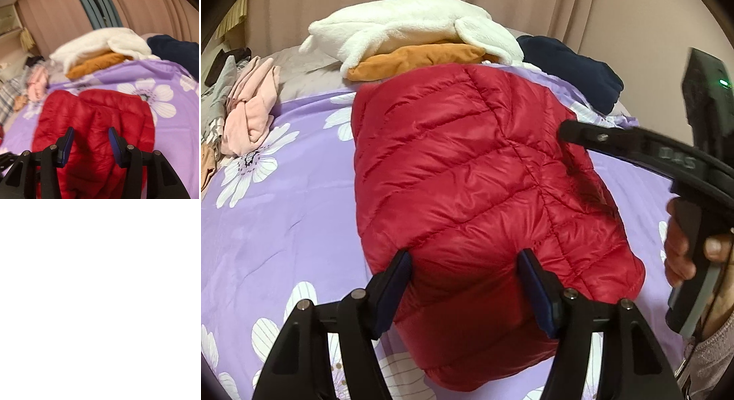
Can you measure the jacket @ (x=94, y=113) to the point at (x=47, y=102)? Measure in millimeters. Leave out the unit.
110
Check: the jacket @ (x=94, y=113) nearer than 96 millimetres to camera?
No.
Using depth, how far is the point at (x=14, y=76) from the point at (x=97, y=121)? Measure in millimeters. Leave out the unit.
1447
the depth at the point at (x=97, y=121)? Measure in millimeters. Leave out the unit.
147
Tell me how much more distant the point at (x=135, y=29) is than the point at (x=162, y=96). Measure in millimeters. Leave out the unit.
652
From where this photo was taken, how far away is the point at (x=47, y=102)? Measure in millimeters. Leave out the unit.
183
